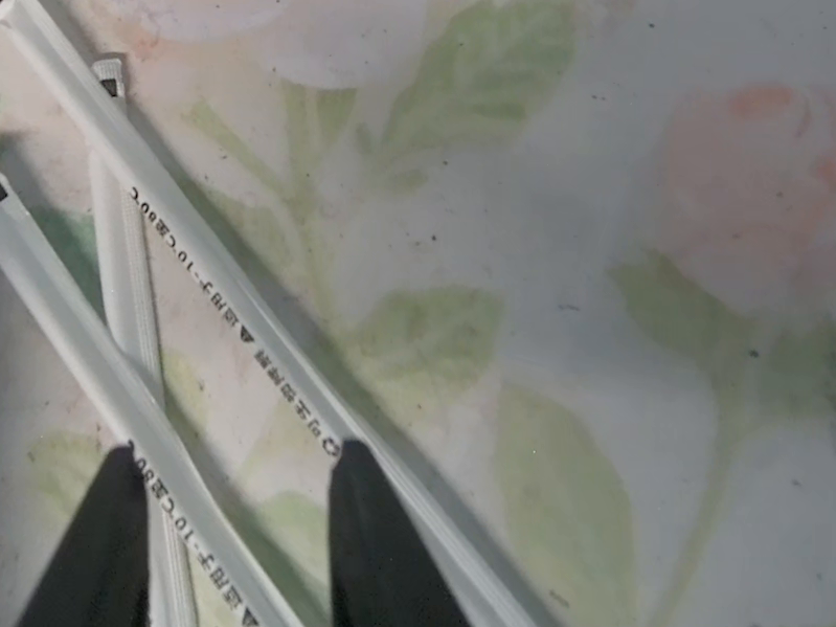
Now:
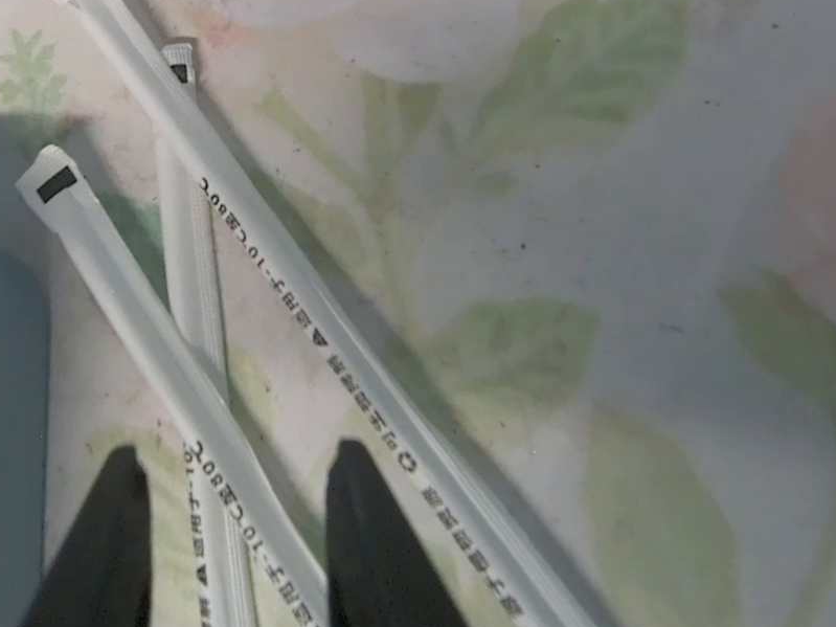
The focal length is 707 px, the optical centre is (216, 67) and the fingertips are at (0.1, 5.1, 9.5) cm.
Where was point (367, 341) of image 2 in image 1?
[292, 335]
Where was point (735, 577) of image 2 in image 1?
[629, 533]
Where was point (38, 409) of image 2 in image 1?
out of view
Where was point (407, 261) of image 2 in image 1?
[329, 257]
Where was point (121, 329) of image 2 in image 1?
[55, 338]
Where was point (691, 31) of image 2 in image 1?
[578, 33]
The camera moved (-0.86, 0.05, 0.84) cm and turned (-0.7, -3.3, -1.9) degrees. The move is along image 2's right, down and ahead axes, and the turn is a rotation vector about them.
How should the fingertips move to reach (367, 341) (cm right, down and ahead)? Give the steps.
Match in image 1: (292, 335)
Lens distortion: small
Corrected for the turn = (292, 335) rotated by (0.7, 3.3, 1.9) degrees = (324, 330)
Disparity in x = 324 - 367 = -43 px
Pixels from centre = 324 - 216 = 108 px
Depth = (focal length * move right - pixels from centre * move ahead) / disparity = (707 * (-0.86) - 108 * 0.84) / (-43) = (-608.02 - 90.72) / (-43) = -698.74 / (-43) = 16.2 cm
Right of the camera ~ 3.5 cm
Down from the camera ~ 5.9 cm
From the fingertips = (right, down, depth) - fingertips = (3.5, 5.9, 16.2) - (0.1, 5.1, 9.5) = (3.4, 0.8, 6.7) cm
Would the fingertips close on that exact spot? no
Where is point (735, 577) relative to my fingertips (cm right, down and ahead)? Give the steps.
Match in image 1: (629, 533)
Lens distortion: small
Corrected for the turn = (629, 533) rotated by (0.7, 3.3, 1.9) degrees = (666, 551)
Disparity in x = 666 - 735 = -69 px
Pixels from centre = 666 - 216 = 450 px
Depth = (focal length * move right - pixels from centre * move ahead) / disparity = (707 * (-0.86) - 450 * 0.84) / (-69) = (-608.02 - 378) / (-69) = -986.02 / (-69) = 14.3 cm
Right of the camera ~ 10.5 cm
Down from the camera ~ 9.6 cm
From the fingertips = (right, down, depth) - fingertips = (10.5, 9.6, 14.3) - (0.1, 5.1, 9.5) = (10.4, 4.5, 4.8) cm
Would the fingertips close on that exact spot? no
